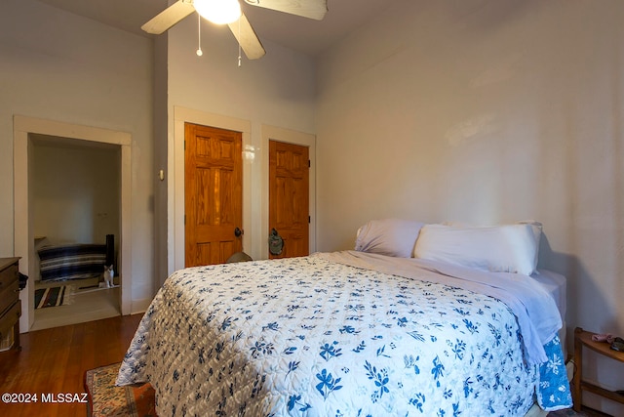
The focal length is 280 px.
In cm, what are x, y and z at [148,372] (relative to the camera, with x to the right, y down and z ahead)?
(-92, 93, 161)

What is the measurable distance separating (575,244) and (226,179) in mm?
2979

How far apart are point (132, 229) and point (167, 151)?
112 cm

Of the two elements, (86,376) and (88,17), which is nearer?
(86,376)

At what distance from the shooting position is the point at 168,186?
280 centimetres

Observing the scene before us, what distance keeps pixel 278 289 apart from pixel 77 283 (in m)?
4.77

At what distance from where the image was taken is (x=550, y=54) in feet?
6.11

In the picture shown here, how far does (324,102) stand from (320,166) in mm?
841

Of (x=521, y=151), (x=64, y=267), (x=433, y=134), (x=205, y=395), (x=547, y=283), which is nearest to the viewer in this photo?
(x=205, y=395)

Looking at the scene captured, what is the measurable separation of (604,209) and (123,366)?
2.97 meters

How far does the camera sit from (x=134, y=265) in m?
3.30

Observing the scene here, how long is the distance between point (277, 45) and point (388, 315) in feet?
11.6

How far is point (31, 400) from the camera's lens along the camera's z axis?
175 cm

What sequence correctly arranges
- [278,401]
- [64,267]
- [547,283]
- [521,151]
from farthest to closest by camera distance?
[64,267]
[521,151]
[547,283]
[278,401]

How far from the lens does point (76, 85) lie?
2986mm

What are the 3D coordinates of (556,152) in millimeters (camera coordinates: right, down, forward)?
(1577, -359, 1838)

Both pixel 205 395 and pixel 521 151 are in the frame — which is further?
pixel 521 151

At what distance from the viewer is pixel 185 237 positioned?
9.45 feet

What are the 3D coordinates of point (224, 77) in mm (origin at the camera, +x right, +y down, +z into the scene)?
(-969, -1450, 3160)

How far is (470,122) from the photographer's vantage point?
227 cm

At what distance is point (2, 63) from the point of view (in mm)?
2645

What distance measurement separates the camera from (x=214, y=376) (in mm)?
955

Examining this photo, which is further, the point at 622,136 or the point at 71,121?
the point at 71,121
